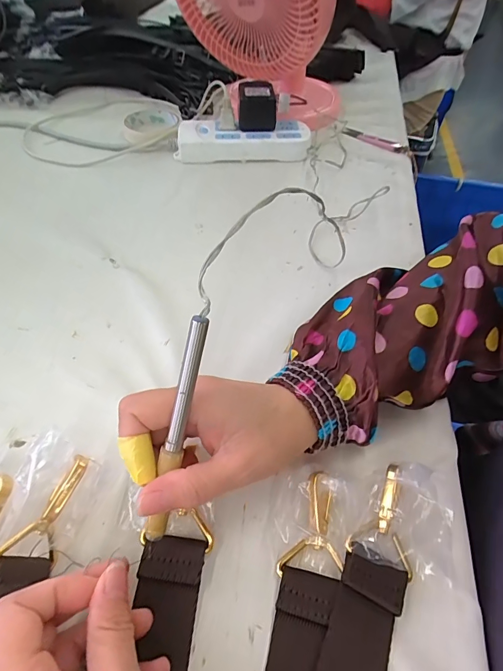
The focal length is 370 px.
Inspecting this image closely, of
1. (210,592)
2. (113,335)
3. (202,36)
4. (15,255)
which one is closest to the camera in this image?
(210,592)

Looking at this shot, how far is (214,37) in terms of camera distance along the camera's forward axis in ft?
1.764

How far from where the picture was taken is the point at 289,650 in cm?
19.1

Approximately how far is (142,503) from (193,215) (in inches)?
13.75

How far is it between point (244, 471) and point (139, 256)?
0.270 m

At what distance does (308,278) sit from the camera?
1.228ft

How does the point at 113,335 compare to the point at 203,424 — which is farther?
the point at 113,335

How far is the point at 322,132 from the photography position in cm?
57.1

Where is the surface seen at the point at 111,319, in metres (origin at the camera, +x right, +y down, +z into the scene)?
(-0.126, -0.015, 0.336)

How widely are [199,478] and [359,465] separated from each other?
0.392ft

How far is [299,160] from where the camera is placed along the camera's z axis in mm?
527

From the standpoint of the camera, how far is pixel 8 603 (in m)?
0.159

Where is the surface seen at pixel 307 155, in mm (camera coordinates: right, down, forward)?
(79, -254, 525)

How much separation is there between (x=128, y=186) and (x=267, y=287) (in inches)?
9.48

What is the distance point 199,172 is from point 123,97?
0.953 feet

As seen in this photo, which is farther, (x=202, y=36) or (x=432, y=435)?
(x=202, y=36)

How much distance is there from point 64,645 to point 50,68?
803mm

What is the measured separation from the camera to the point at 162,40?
2.182ft

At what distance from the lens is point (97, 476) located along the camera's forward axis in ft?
0.787

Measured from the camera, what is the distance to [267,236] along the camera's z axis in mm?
421

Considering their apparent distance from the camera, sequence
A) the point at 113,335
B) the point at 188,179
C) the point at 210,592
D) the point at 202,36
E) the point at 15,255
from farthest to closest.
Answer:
1. the point at 202,36
2. the point at 188,179
3. the point at 15,255
4. the point at 113,335
5. the point at 210,592

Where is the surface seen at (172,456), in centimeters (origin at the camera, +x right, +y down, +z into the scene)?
(-4.0, 6.2, 19.1)

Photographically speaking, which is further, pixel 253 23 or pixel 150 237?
pixel 253 23
